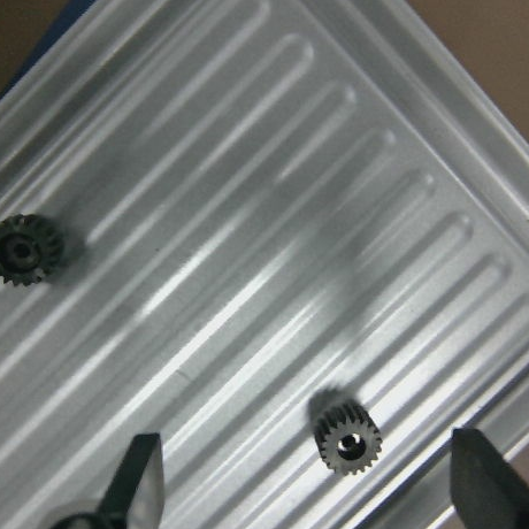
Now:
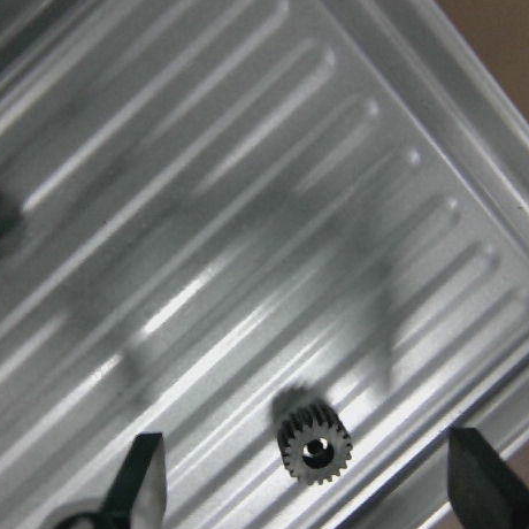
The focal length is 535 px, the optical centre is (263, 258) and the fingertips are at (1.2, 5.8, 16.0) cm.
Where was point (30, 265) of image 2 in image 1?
[94, 289]
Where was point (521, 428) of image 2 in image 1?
out of view
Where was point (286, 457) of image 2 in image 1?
[323, 451]
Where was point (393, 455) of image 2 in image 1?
[420, 448]
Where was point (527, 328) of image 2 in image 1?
out of view
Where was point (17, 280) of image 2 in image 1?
[84, 303]
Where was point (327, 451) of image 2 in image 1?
[359, 445]
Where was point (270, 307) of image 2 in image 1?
[304, 318]
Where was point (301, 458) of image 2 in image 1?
[337, 451]
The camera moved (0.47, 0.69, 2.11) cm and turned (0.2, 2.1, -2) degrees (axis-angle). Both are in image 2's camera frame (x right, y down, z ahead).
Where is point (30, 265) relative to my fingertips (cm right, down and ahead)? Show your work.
Match in image 1: (94, 289)
Lens distortion: small
Without the rotation = (94, 289) rotated by (-0.2, -2.1, 2) degrees = (71, 285)
Parallax in x = 71 - 30 = 41 px
Pixels from centre = 71 - 263 = -192 px
Depth = (focal length * move right - pixels from centre * move ahead) / parallax = (535 * 0.47 - (-192) * 2.11) / 41 = (251.45 - (-405.12)) / 41 = 656.57 / 41 = 16.0 cm
Right of the camera = (x - centre x) * depth / focal length = (30 - 263) * 16.0 / 535 = -7.0 cm
Down from the camera = (y - centre y) * depth / focal length = (265 - 258) * 16.0 / 535 = 0.2 cm
Offset = (right, down, depth) - fingertips = (-7.0, 0.2, 16.0) - (1.2, 5.8, 16.0) = (-8.2, -5.6, 0.0) cm
Is that point where the fingertips would close? no
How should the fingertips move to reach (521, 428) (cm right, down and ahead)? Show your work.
Match in image 1: out of view, so can't triangulate
Depth ≈ 17.4 cm
Right of the camera = (x - centre x) * depth / focal length = (521 - 263) * 17.4 / 535 = 8.4 cm
Down from the camera = (y - centre y) * depth / focal length = (428 - 258) * 17.4 / 535 = 5.5 cm
Offset = (right, down, depth) - fingertips = (8.4, 5.5, 17.4) - (1.2, 5.8, 16.0) = (7.2, -0.3, 1.4) cm
Is that point where the fingertips would close? no
